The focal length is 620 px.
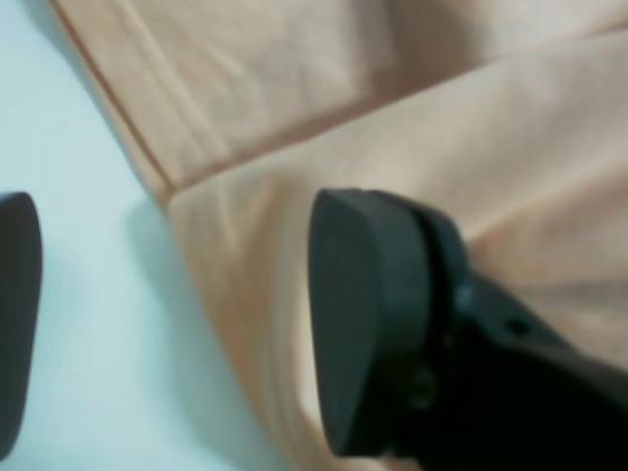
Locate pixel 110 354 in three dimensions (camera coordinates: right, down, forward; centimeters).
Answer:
(-7.4, 4.4, 21.7)

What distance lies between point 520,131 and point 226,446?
5.42 inches

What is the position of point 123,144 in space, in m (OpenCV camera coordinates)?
(-0.068, -0.032, 0.216)

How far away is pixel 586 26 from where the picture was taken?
0.660 ft

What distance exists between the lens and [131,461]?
8.54 inches

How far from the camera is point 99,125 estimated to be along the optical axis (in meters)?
0.217

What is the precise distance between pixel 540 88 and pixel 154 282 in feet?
0.443

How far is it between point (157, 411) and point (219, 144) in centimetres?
9.7

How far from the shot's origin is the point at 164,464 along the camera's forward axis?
216 millimetres

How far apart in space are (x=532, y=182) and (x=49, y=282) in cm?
16.5

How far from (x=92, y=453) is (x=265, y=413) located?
0.070 meters

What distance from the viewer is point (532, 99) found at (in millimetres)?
200

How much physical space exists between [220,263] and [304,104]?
2.31 inches

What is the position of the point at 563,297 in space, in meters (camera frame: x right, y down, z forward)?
(0.072, 0.019, 0.202)

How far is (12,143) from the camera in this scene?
0.220 metres

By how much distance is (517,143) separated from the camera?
20.0cm

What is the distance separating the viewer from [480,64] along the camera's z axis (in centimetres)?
20.4

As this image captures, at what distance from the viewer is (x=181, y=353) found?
0.703 ft
